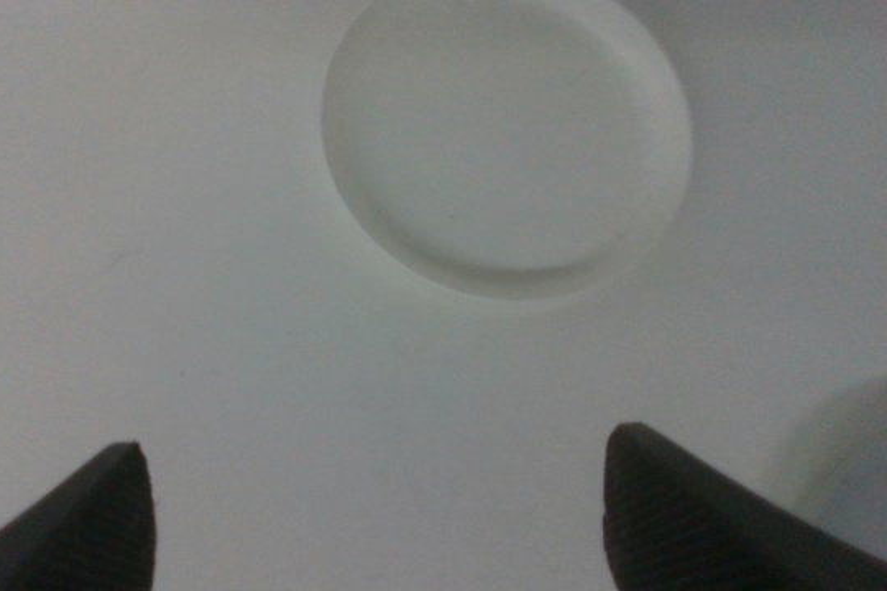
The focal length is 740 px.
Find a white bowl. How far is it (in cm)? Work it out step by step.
Pixel: (508, 146)
Endpoints: (326, 149), (646, 149)
Apparent size = 646 - 326 = 320 px
True size: about 16.2 cm
Depth = focal length * true size / apparent size = 740 * 16.2 / 320 = 37.5 cm
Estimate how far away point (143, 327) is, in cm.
34.8
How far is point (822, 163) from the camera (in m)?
0.387
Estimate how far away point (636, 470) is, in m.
0.106
